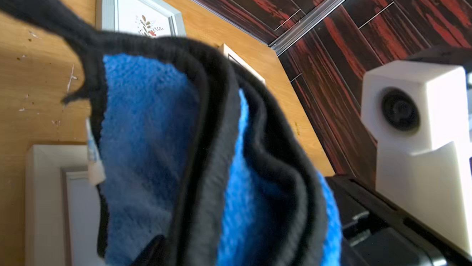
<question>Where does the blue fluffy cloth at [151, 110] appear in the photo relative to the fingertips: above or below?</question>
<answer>above</answer>
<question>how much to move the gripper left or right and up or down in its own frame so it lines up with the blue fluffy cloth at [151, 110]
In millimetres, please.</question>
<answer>left by 30 mm; up by 49 mm</answer>
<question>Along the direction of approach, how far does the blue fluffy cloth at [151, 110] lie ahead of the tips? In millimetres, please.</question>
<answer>about 12 mm</answer>
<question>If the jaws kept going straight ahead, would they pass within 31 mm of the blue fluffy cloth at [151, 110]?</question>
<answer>no</answer>
